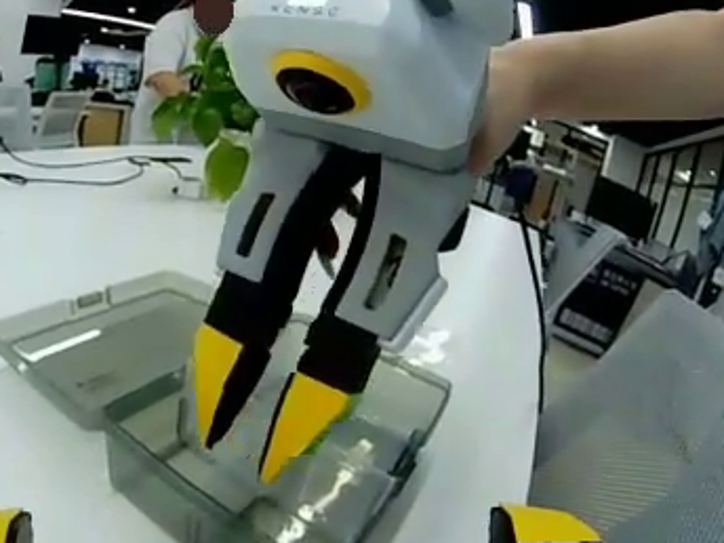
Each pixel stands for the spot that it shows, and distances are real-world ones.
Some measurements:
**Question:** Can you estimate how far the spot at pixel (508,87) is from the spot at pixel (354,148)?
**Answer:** Approx. 88 mm.

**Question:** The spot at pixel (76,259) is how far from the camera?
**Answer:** Approx. 375 mm.

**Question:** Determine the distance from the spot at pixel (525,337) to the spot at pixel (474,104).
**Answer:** Approx. 454 mm.

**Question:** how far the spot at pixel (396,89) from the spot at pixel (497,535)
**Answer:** Approx. 112 mm.

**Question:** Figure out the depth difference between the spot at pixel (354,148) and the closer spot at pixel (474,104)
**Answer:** Approx. 33 mm.

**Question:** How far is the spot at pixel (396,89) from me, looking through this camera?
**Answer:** Approx. 106 mm.

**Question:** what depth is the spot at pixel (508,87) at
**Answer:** Approx. 186 mm.

